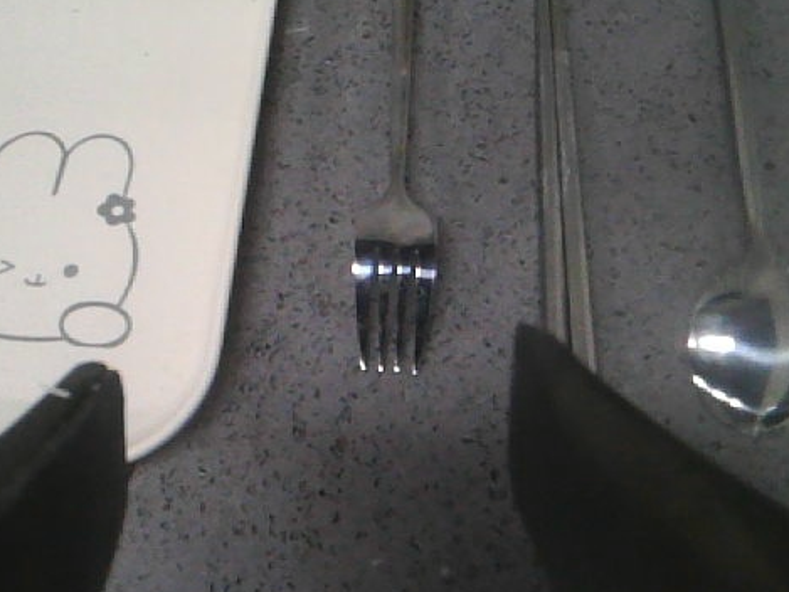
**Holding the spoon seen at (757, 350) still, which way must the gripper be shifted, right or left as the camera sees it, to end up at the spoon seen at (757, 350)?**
right

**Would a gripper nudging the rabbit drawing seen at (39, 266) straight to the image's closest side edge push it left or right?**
left

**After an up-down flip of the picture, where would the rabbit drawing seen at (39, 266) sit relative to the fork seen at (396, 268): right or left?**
left

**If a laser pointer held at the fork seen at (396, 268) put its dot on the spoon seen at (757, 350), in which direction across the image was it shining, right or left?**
right

